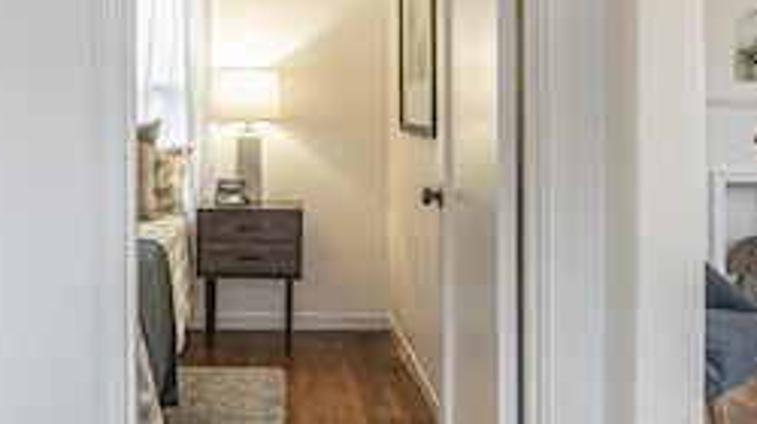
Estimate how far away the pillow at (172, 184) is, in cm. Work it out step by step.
Edge pixels: (174, 145), (171, 214)
Actual size: about 35.2 cm
Size in pixels = sqrt((174 - 171)^2 + (214 - 145)^2) = 69 px
Focal length: about 980 px
Depth = focal length * actual size / size in pixels = 980 * 35.2 / 69 = 499.9 cm
